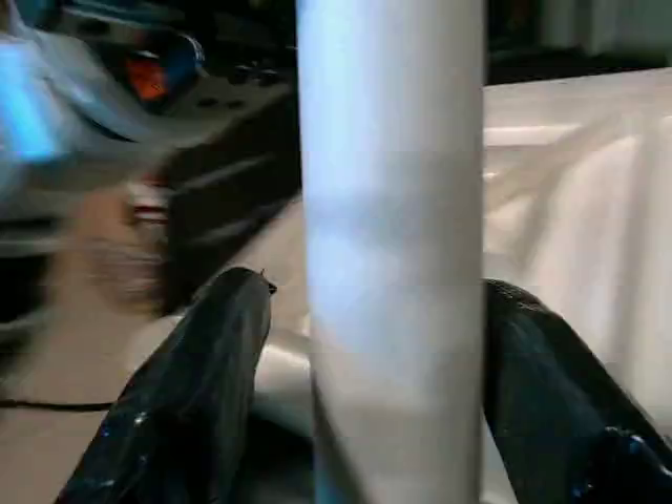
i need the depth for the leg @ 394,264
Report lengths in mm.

approximately 71 mm

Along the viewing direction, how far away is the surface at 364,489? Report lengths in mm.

approximately 77 mm

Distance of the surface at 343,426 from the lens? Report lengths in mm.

approximately 77 mm

